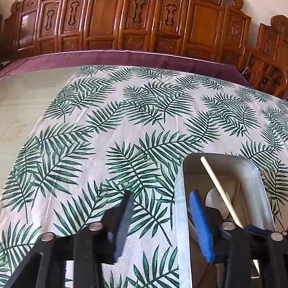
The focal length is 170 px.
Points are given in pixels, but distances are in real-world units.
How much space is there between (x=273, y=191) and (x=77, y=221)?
334 mm

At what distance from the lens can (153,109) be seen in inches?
14.43

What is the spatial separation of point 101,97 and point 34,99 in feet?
0.66

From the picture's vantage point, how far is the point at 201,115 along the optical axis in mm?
366

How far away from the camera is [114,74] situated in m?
0.48

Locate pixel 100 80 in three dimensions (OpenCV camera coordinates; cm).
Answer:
(-12.8, -18.5, 45.1)

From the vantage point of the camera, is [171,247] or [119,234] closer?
[119,234]

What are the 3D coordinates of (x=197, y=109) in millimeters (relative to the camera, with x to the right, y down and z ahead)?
(127, -84, 381)

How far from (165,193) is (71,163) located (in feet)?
0.51

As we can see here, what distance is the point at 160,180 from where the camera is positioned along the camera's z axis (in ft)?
0.81

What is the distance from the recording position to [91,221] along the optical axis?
196 millimetres

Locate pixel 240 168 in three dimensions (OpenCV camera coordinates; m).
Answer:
(0.150, 0.037, 0.227)

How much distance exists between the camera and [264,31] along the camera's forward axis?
81.8 centimetres

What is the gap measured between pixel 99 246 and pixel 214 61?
1272 mm

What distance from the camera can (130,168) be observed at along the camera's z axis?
0.26 m

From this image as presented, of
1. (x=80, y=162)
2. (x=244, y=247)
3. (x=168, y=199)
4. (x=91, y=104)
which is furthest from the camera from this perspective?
(x=91, y=104)

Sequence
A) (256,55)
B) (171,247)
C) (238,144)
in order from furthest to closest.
(256,55), (238,144), (171,247)

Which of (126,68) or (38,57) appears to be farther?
(38,57)

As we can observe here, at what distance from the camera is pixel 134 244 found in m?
0.18

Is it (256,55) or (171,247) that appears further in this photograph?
(256,55)

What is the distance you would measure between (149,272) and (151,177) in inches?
5.37

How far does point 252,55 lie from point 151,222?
1.18m

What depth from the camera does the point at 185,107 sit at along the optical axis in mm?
382
